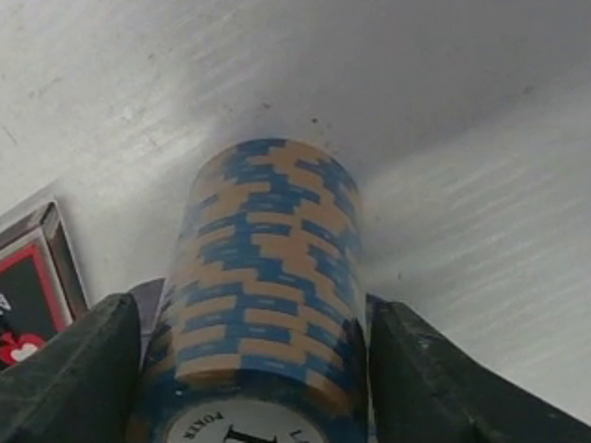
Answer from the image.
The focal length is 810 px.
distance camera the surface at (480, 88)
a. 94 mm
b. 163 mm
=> b
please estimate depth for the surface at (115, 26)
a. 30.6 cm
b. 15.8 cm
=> b
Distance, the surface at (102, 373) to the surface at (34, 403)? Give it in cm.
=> 2.1 cm.
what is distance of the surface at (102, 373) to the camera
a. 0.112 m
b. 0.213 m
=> a
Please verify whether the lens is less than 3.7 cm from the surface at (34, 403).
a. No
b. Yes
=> a
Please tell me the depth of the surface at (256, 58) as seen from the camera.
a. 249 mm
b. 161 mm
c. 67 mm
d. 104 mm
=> b
